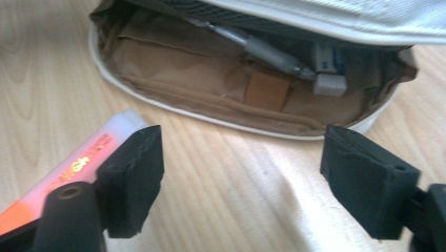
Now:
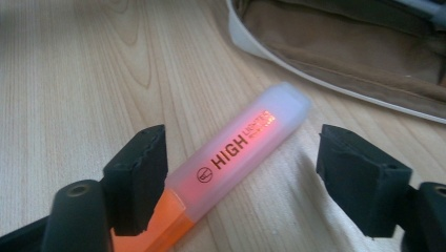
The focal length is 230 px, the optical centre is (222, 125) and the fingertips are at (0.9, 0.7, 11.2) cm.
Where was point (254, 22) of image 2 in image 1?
[119, 57]
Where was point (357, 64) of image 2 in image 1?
[189, 87]
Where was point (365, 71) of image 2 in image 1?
[194, 93]
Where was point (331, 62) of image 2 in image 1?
[170, 88]
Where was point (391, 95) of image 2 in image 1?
[213, 111]
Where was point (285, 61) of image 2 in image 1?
[133, 89]
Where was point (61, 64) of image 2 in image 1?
out of view
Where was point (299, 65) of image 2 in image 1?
[144, 92]
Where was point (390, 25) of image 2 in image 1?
[219, 55]
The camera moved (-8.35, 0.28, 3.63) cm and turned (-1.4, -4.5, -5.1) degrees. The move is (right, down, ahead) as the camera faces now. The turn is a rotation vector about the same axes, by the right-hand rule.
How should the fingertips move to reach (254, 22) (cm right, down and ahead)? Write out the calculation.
In image 1: (119, 57)
Lens distortion: small
With the camera's turn undone = (119, 57) rotated by (1.4, 4.5, 5.1) degrees = (146, 45)
Shift in x = 146 - 254 = -108 px
Pixels from centre = 146 - 222 = -76 px
Depth = (focal length × move right - pixels from centre × move ahead) / shift = (230 × (-8.35) - (-76) × 3.63) / (-108) = (-1920.5 - (-275.88)) / (-108) = -1644.62 / (-108) = 15.2 cm
Right of the camera = (x - centre x) × depth / focal length = (254 - 222) × 15.2 / 230 = 2.1 cm
Down from the camera = (y - centre y) × depth / focal length = (22 - 125) × 15.2 / 230 = -6.8 cm
Offset = (right, down, depth) - fingertips = (2.1, -6.8, 15.2) - (0.9, 0.7, 11.2) = (1.2, -7.5, 4.0) cm
Between the fingers? no
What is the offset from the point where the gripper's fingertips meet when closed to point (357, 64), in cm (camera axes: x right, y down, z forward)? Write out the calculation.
In image 1: (189, 87)
Lens distortion: small
With the camera's turn undone = (189, 87) rotated by (1.4, 4.5, 5.1) degrees = (211, 80)
Shift in x = 211 - 357 = -146 px
Pixels from centre = 211 - 222 = -11 px
Depth = (focal length × move right - pixels from centre × move ahead) / shift = (230 × (-8.35) - (-11) × 3.63) / (-146) = (-1920.5 - (-39.93)) / (-146) = -1880.57 / (-146) = 12.9 cm
Right of the camera = (x - centre x) × depth / focal length = (357 - 222) × 12.9 / 230 = 7.6 cm
Down from the camera = (y - centre y) × depth / focal length = (64 - 125) × 12.9 / 230 = -3.4 cm
Offset = (right, down, depth) - fingertips = (7.6, -3.4, 12.9) - (0.9, 0.7, 11.2) = (6.7, -4.1, 1.7) cm
Between the fingers? no
